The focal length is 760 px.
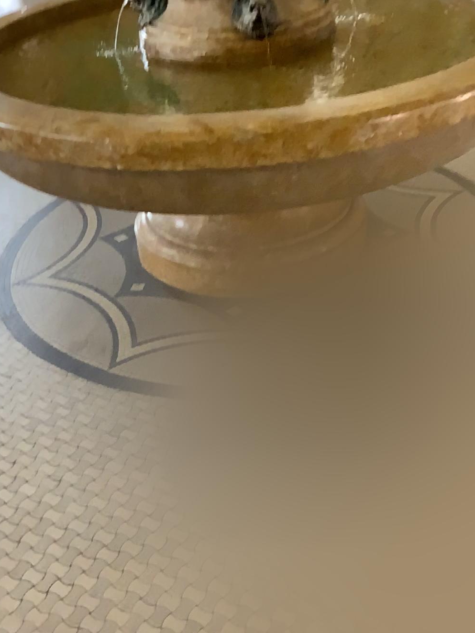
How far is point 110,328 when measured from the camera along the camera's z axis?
2.54 m

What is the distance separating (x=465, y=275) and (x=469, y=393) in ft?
2.09

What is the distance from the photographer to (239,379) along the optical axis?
228 centimetres

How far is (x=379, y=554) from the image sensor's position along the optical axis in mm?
1712

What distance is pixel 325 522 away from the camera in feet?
5.91

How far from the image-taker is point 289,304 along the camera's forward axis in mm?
2611

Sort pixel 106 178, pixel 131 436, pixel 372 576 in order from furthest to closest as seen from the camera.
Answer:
pixel 131 436 > pixel 106 178 > pixel 372 576

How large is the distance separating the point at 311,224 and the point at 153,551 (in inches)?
51.9

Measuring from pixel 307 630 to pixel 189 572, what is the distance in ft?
0.99

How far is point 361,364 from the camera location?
2.28m

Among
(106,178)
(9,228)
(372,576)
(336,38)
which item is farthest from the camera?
(9,228)

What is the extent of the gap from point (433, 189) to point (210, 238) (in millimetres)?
1093

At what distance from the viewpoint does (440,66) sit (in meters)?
2.48

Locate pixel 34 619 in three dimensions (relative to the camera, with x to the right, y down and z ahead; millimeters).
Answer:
(-437, 653, 1635)

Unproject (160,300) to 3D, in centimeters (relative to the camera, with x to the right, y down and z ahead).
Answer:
(-27, -6, 268)

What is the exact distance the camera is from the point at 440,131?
6.37 feet

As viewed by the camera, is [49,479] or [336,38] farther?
[336,38]

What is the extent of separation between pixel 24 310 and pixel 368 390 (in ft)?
4.09

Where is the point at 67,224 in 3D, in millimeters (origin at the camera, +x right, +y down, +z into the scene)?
(-712, -383, 3194)

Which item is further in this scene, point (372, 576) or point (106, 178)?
point (106, 178)

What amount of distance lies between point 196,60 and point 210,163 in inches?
27.1

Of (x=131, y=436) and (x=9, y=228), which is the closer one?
(x=131, y=436)

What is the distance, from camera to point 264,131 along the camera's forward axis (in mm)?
1762
